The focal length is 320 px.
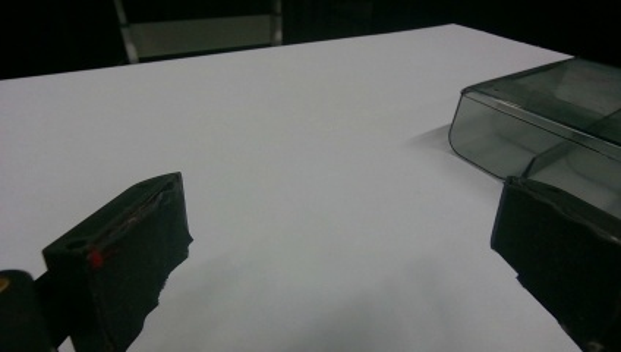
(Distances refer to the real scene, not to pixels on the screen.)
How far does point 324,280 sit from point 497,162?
0.500 ft

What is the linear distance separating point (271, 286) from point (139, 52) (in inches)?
68.84

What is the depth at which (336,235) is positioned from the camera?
0.175 m

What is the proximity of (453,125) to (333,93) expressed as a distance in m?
0.133

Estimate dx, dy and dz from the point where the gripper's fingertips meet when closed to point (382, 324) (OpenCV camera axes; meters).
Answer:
(0.021, 0.056, 0.022)

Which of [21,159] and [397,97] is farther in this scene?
[397,97]

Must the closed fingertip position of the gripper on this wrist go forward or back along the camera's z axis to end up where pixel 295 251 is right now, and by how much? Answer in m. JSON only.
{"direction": "forward", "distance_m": 0.050}

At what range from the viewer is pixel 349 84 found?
0.352 meters

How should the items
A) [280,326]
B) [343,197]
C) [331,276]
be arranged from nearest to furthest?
[280,326]
[331,276]
[343,197]

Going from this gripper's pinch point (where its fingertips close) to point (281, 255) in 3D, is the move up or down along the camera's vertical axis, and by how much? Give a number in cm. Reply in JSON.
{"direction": "down", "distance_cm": 3.3}

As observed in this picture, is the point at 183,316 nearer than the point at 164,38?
Yes

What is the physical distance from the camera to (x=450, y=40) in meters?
0.540

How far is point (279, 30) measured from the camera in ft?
5.840

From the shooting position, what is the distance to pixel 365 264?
160 mm

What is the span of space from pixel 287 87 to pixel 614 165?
265mm

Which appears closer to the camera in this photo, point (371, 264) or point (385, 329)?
point (385, 329)

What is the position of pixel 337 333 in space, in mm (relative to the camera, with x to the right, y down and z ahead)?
(11, 65, 131)

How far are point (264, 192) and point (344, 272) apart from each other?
7.3 cm

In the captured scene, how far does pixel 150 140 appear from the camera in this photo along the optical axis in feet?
0.789

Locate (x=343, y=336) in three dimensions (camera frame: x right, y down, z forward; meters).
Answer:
(0.013, 0.066, 0.131)

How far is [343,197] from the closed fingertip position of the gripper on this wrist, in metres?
0.087

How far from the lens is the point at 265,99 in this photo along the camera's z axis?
12.19 inches

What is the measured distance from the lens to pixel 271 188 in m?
0.203

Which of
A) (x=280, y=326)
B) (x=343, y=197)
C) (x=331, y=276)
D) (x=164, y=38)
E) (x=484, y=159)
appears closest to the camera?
(x=280, y=326)

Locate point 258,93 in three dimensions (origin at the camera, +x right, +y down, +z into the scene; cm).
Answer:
(-5.2, -8.4, 31.9)

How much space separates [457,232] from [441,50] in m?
0.398

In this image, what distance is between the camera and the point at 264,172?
0.216 metres
